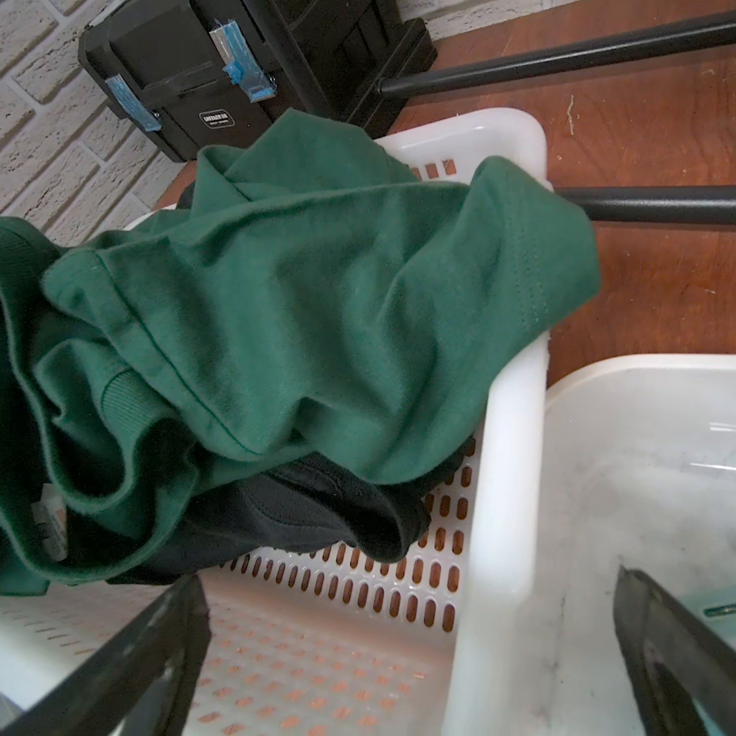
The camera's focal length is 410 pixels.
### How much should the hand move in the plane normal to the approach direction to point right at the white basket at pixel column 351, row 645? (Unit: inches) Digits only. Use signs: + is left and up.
[+1.2, -4.3]

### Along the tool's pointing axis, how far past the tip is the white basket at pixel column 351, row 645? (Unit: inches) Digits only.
2.1

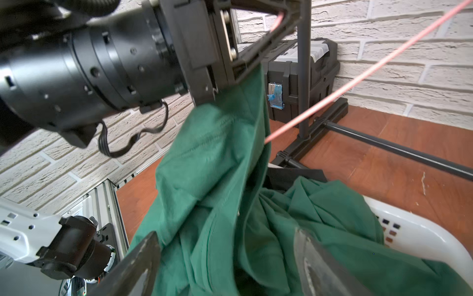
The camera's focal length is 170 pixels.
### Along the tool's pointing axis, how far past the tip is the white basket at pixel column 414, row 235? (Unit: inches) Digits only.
2.9

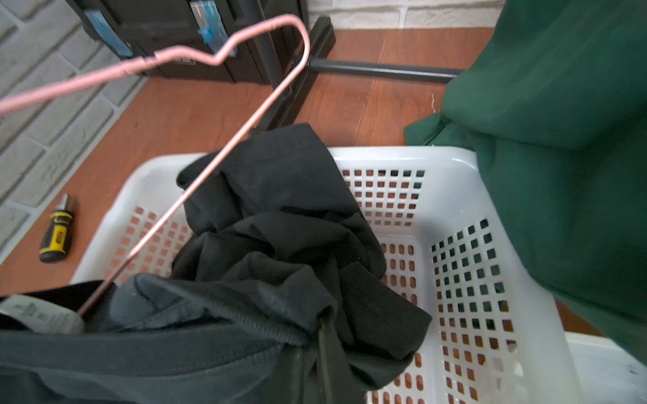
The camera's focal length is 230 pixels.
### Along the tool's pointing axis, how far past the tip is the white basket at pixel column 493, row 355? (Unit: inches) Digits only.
1.1

